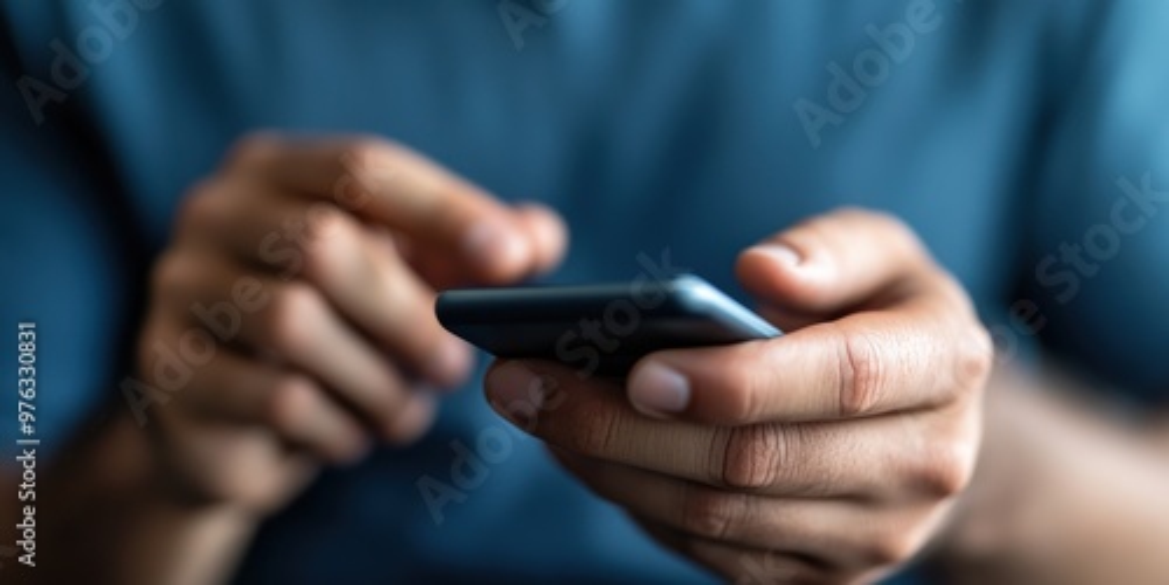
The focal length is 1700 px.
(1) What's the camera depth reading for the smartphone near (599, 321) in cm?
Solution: 43.6
